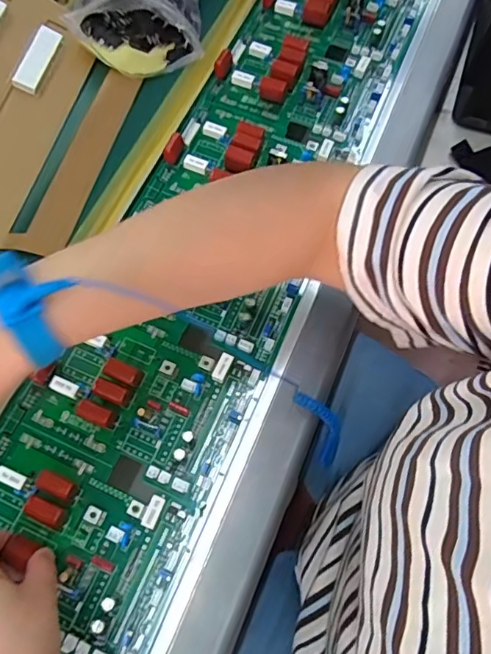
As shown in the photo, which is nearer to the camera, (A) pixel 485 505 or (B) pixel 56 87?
(A) pixel 485 505

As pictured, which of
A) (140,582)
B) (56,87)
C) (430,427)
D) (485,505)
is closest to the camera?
(485,505)

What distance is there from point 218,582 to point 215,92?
451 millimetres

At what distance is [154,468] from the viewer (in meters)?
0.388

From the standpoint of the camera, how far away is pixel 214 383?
418 millimetres

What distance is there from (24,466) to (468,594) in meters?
0.304

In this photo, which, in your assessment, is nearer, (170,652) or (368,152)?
(170,652)

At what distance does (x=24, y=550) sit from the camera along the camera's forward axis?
0.348 meters

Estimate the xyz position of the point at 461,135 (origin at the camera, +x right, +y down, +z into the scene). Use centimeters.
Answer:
(32.2, -28.7, 79.7)

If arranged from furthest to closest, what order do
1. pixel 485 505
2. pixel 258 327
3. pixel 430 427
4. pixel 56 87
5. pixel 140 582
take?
pixel 56 87 > pixel 258 327 > pixel 140 582 > pixel 430 427 > pixel 485 505

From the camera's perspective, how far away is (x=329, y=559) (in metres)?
0.426

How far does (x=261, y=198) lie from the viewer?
320 mm

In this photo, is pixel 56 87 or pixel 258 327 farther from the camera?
pixel 56 87

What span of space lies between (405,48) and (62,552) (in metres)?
0.583

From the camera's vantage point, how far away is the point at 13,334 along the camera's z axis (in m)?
0.257

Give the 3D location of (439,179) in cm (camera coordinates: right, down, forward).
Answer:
(11.1, -8.5, 30.5)

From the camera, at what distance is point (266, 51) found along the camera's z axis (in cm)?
55.1

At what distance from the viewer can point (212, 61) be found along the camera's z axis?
521 mm

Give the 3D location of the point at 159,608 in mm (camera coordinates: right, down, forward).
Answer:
(-59, 192, 355)

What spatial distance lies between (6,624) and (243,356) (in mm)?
240

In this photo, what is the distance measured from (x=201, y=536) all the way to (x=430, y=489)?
0.560 feet

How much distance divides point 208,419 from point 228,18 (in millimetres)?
417

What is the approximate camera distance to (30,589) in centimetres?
29.7
